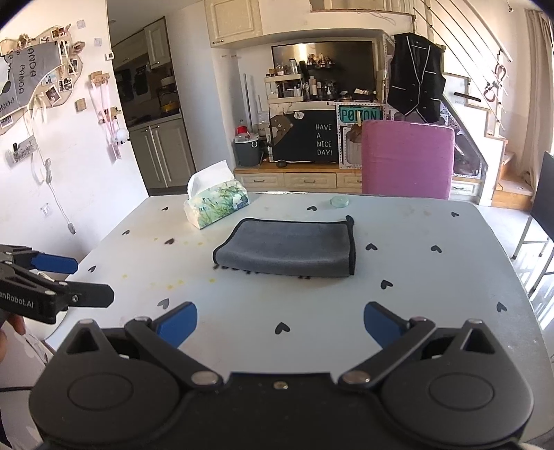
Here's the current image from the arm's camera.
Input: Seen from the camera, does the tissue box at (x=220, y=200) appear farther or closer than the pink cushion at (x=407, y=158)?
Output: closer
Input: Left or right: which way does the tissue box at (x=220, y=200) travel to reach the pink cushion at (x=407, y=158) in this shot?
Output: right
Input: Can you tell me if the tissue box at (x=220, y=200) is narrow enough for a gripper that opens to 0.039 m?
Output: no
